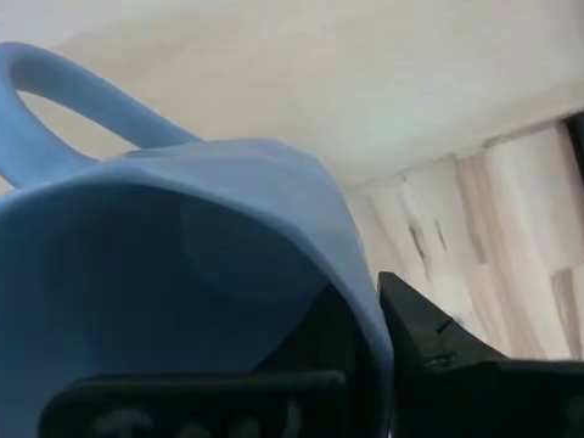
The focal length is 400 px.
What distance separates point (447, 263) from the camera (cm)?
About 32.9 cm
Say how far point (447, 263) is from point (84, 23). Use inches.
About 11.7 in
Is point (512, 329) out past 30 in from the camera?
No
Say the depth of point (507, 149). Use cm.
About 32.1 cm
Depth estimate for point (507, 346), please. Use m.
About 0.327 m
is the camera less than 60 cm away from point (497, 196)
Yes
